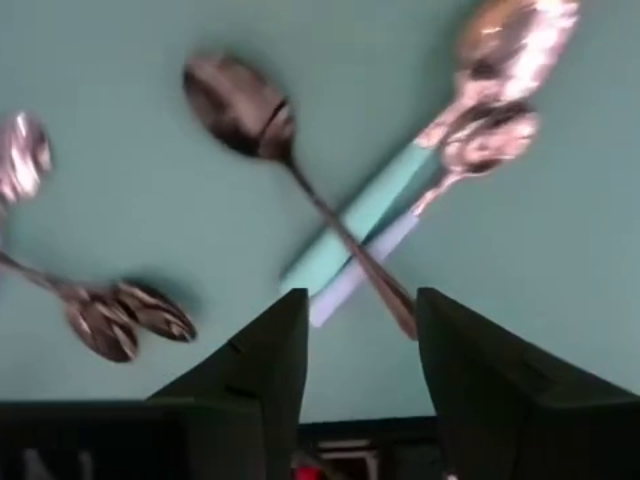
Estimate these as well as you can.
L/R offset from the fingertips to the dark spoon at x=240, y=99 ... 0.055m to the left
TCP to the teal-handled spoon at x=360, y=219 along tool axis ... 0.133m
the dark spoon at x=240, y=99 along-axis offset from fingertips ... 0.122m
the dark spoon at x=240, y=99 vertical misalignment, end effector frame ... 0.047m up
